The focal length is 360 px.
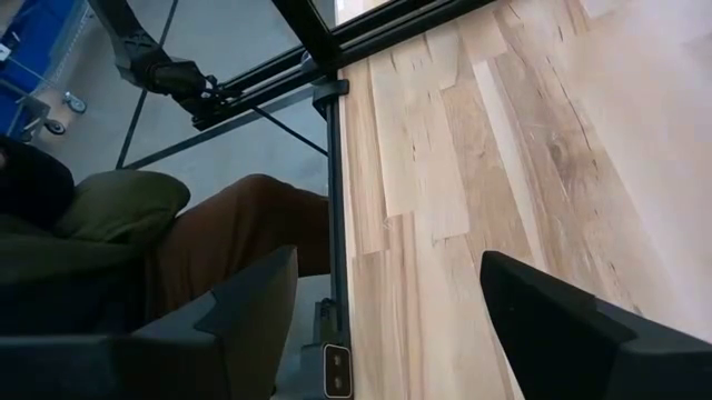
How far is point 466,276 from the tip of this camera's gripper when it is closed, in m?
0.249

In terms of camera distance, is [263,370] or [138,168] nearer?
[263,370]

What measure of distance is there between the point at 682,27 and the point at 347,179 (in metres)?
0.370

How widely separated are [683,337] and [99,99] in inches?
143.26

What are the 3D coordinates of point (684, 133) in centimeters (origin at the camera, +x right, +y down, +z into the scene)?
(28.1, -5.9, 30.6)

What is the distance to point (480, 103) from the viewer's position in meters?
0.411

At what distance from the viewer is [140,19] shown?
3.246 m

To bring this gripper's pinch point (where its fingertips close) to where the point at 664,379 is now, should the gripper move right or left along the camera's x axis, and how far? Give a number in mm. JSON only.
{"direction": "right", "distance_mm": 33}

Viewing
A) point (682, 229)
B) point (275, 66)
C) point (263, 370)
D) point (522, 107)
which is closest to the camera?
point (263, 370)

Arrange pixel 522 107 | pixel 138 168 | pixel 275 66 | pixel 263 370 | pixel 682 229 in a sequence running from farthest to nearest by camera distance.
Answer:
pixel 138 168 > pixel 275 66 > pixel 522 107 > pixel 682 229 > pixel 263 370

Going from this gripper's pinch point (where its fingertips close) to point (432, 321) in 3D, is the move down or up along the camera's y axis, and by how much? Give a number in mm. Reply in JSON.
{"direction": "down", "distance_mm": 91}

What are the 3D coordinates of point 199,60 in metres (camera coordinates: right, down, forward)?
(-1.048, -0.945, 2.380)

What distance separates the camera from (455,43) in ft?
1.531

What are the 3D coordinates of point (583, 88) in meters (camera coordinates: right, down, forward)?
(0.230, -0.116, 0.363)

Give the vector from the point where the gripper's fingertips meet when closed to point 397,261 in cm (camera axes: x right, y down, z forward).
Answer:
(3.1, 4.3, 26.2)

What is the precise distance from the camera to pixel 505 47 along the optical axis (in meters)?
0.429

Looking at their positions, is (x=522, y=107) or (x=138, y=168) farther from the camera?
(x=138, y=168)

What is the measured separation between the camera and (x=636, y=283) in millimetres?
275

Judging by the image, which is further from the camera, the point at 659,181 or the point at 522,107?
the point at 522,107

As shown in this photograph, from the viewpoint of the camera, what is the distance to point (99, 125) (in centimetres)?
267.1

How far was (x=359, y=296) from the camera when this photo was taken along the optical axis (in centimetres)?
37.3

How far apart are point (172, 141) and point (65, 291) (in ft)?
5.774

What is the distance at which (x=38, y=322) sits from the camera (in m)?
0.487

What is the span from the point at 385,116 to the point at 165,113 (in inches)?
88.64

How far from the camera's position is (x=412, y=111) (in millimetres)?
450

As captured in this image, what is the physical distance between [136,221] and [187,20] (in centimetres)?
272.6

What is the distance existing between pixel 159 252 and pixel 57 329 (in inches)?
8.04
